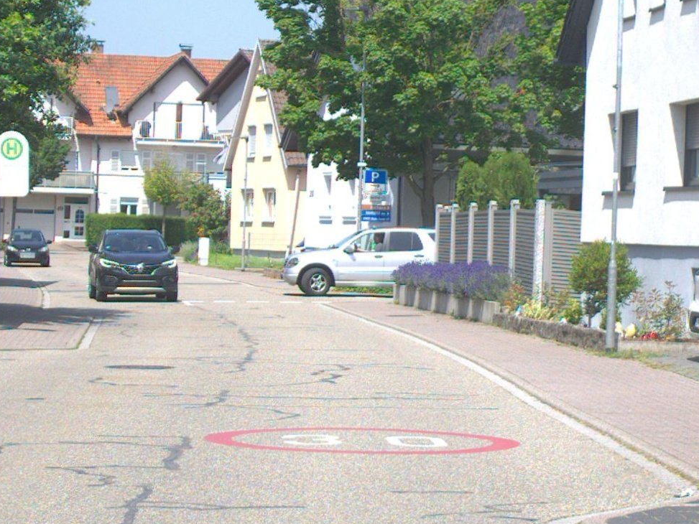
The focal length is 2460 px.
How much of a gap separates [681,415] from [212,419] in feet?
14.0

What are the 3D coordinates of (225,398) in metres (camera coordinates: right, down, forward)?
(-1.15, 1.27, 22.99)

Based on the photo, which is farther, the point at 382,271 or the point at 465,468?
the point at 382,271

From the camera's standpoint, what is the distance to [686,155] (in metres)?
35.1

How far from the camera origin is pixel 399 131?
66544mm

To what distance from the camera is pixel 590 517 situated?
13.8 m

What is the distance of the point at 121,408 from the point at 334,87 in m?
49.2

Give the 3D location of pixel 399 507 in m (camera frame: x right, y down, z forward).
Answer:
(0.29, 1.41, 14.25)

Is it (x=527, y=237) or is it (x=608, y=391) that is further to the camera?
(x=527, y=237)

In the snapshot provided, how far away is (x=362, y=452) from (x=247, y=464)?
1254 mm

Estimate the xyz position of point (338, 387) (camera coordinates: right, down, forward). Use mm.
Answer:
(-111, 1259, 24761)

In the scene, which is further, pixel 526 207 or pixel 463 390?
pixel 526 207

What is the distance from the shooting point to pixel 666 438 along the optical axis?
19.3 meters

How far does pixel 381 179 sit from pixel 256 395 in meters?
42.8

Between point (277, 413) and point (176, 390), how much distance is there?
9.22 ft

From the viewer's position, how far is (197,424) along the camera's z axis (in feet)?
65.5

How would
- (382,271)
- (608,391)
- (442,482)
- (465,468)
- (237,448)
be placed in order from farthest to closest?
1. (382,271)
2. (608,391)
3. (237,448)
4. (465,468)
5. (442,482)

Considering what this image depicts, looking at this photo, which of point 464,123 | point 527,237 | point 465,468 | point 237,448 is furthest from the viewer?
point 464,123

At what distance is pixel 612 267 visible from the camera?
35566 mm

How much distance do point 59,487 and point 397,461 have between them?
2.97 meters

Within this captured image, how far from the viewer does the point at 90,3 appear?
141 ft

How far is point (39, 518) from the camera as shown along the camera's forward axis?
13329 millimetres

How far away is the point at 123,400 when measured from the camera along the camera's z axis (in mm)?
22572
